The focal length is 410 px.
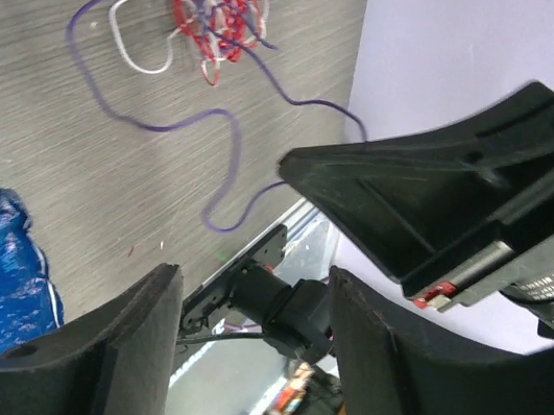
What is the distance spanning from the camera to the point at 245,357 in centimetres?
66.9

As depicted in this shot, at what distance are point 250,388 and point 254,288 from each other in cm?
37.9

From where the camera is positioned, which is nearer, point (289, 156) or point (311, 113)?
point (289, 156)

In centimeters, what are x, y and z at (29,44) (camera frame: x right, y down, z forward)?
(-12.8, -8.5, 20.9)

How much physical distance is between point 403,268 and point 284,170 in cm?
7.4

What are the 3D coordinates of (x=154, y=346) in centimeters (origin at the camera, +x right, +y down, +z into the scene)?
(-3.2, 3.7, 10.5)

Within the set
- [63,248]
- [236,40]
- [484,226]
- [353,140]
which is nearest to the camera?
[484,226]

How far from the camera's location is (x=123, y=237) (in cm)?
32.4

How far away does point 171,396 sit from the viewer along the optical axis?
509mm

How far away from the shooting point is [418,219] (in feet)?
0.628

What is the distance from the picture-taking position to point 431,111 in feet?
1.900

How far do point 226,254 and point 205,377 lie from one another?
0.211 meters

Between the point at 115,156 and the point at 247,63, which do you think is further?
the point at 247,63

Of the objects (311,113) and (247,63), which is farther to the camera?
(311,113)

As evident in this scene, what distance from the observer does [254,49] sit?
364 millimetres

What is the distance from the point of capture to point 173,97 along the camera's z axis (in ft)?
1.014

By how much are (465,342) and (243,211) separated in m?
0.399

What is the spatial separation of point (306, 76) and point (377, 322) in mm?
407

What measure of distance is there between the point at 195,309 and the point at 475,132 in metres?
0.355

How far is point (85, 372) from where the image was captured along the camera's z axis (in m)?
0.063

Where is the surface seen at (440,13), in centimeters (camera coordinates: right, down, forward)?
(20.0, -23.8, 51.3)

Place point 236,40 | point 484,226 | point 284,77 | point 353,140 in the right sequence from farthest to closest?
1. point 353,140
2. point 284,77
3. point 236,40
4. point 484,226

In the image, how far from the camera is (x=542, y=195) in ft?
0.539
